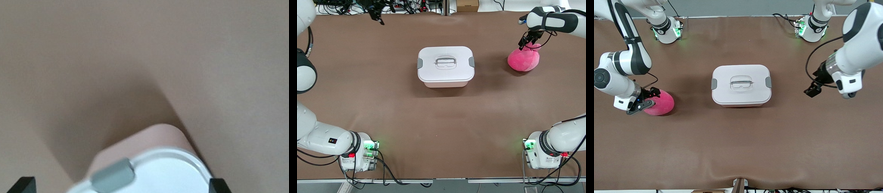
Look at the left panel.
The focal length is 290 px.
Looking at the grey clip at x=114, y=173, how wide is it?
3.5 cm

